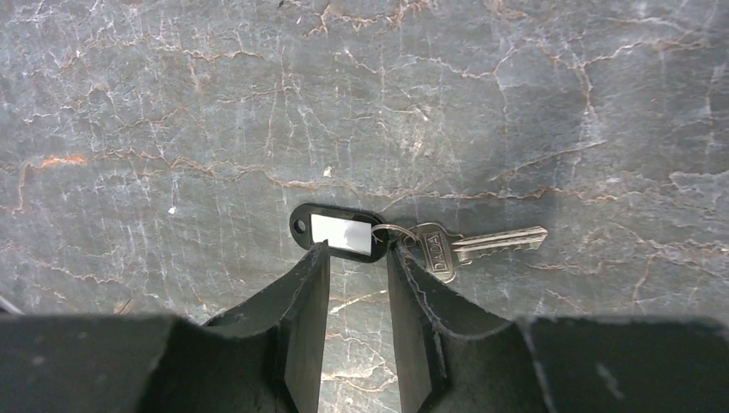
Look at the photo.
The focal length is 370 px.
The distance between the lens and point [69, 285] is 279 millimetres.
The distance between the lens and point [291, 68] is 154 millimetres.
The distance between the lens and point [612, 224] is 117 millimetres.
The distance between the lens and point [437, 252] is 143 millimetres.
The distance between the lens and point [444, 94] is 130 millimetres.
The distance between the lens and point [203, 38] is 170 millimetres.
